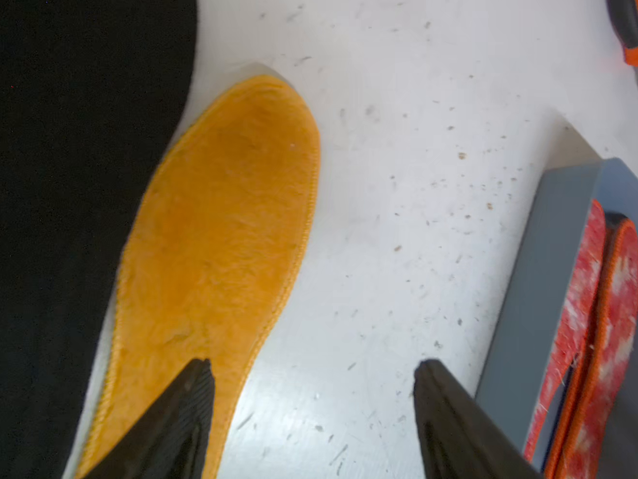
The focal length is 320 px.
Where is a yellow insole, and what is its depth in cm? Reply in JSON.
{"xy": [222, 226], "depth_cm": 14.7}
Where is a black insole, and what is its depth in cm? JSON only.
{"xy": [44, 87], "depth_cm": 12.0}
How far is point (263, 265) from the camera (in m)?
0.155
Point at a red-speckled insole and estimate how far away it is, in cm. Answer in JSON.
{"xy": [584, 283], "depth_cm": 26.0}
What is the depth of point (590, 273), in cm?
26.3
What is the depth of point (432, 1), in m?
0.205
